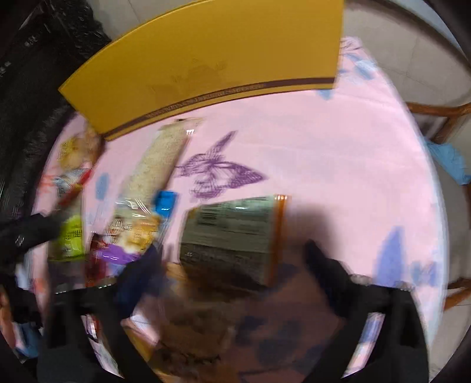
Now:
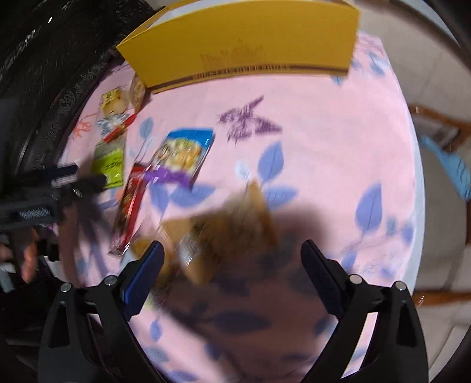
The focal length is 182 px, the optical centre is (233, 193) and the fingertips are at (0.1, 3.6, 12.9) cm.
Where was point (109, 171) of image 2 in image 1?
[70, 242]
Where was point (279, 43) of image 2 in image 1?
[247, 55]
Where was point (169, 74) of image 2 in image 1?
[120, 117]
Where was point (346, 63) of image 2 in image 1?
[333, 69]
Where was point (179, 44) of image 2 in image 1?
[124, 76]
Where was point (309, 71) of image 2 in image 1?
[289, 87]
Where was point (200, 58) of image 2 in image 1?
[151, 91]
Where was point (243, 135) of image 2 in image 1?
[212, 191]
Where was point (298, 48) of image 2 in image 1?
[272, 59]
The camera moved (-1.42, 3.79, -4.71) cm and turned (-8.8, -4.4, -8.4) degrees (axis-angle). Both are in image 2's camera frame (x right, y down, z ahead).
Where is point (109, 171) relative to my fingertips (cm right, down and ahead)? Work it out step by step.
Same point in image 1: (70, 242)
Lens distortion: too large to triangulate
Depth ~ 20.9 cm
Right of the camera ~ -17.4 cm
Down from the camera ~ -3.0 cm
Offset = (right, down, depth) - fingertips = (-17.4, -3.0, 20.9) - (0.1, 3.6, 12.9) = (-17.5, -6.6, 8.0) cm
Would the fingertips close on that exact spot? no
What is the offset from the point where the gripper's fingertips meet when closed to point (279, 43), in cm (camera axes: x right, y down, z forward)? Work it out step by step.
Same point in image 1: (247, 55)
Lens distortion: too large to triangulate
Depth ~ 15.7 cm
Right of the camera ~ 5.6 cm
Down from the camera ~ -18.0 cm
Offset = (right, down, depth) - fingertips = (5.6, -18.0, 15.7) - (0.1, 3.6, 12.9) = (5.5, -21.6, 2.8) cm
Would the fingertips close on that exact spot? no
